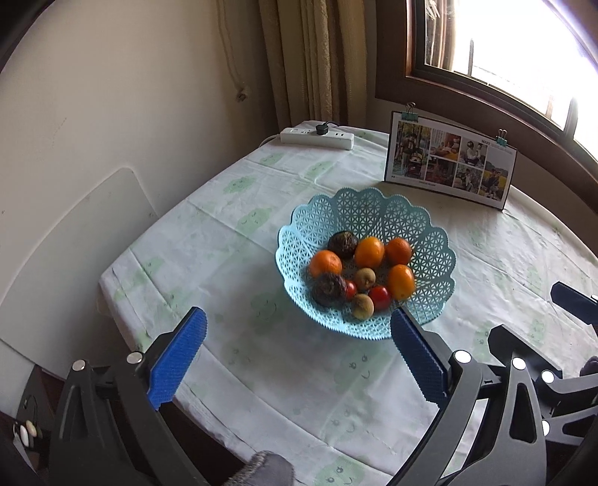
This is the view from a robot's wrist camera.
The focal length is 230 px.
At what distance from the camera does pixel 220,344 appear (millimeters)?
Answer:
243
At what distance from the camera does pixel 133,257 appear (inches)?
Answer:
13.5
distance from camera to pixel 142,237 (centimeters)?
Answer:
37.5
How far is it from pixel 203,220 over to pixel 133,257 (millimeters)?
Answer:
155
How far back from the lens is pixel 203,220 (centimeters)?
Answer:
38.5
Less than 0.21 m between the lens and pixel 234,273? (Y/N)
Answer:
N
